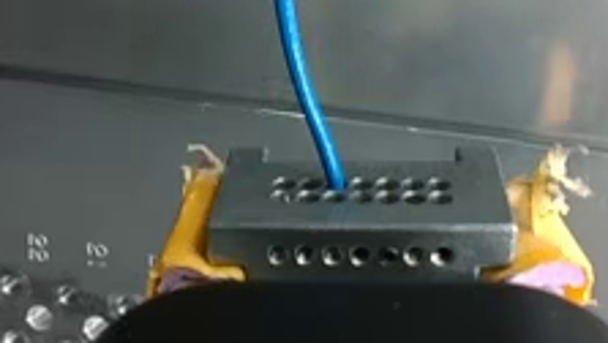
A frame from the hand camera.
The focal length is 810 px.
Is the spot at 331,9 farther from the camera than the spot at 440,197, or is it the other way around? Answer in a sentence. -> As for the spot at 331,9 and the spot at 440,197, the farther away is the spot at 331,9.
Which one is less deep in the scene, the spot at 552,53 or the spot at 121,118? Answer in a sentence. -> Between the spot at 552,53 and the spot at 121,118, the lens is nearest to the spot at 552,53.
camera to the spot at 603,148 distance pls
I need it in m. Answer in a sentence. -> Relative to the camera, the spot at 603,148 sits at a depth of 0.205 m.
From this vantage point, how far off is the spot at 42,183 in m? Answer in a sentence. -> Looking through the camera, the spot at 42,183 is about 0.256 m away.
What's the distance between the spot at 121,118 and the spot at 331,9 in m? Answer in a sentence. -> The estimated distance from the spot at 331,9 to the spot at 121,118 is 0.072 m.
